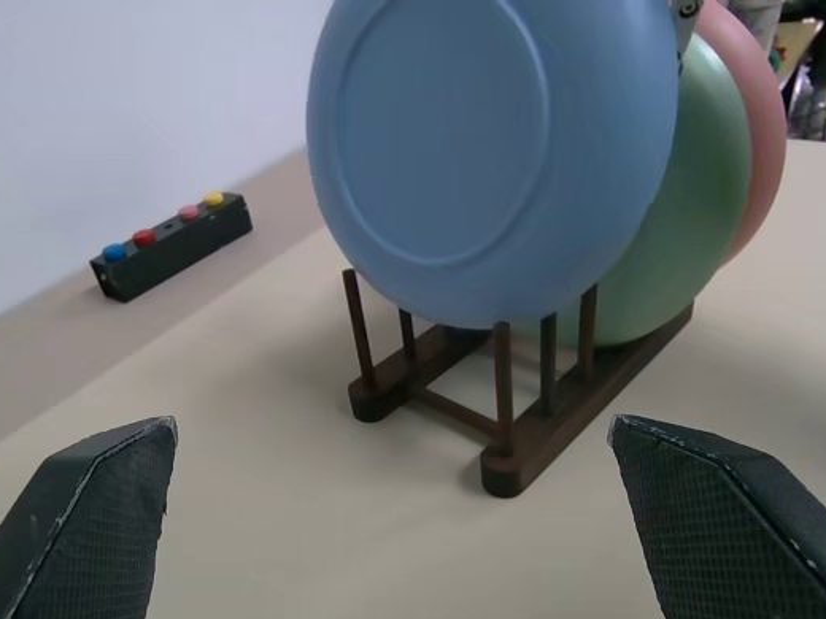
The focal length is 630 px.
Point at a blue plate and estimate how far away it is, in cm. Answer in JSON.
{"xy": [491, 135], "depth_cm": 23.8}
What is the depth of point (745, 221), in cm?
30.9
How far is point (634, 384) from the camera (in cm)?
36.1
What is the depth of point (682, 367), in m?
0.365
